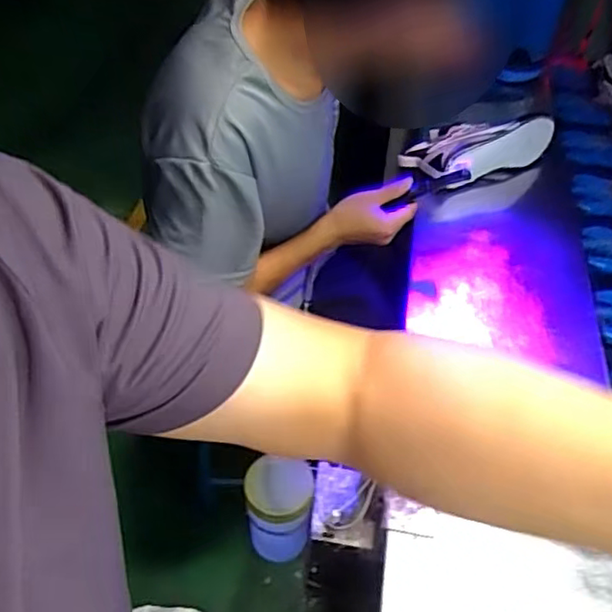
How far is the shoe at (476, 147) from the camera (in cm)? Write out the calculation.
Edges: (399, 167), (553, 120)
Physical size parallel to the image plane ≈ 25.5 cm
Size in the image = √((553 − 399)² + (167 − 120)²) = 161 px
Focal length ≈ 610 px
Distance from the camera = focal length × physical size ÷ size in the image = 610 × 25.5 ÷ 161 = 96.6 cm
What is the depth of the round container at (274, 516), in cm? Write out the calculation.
Edges: (277, 457), (277, 563)
Physical size parallel to the image plane ≈ 11.9 cm
Size in the image = 563 − 457 = 106 px
Distance from the camera = focal length × physical size ÷ size in the image = 610 × 11.9 ÷ 106 = 68.5 cm
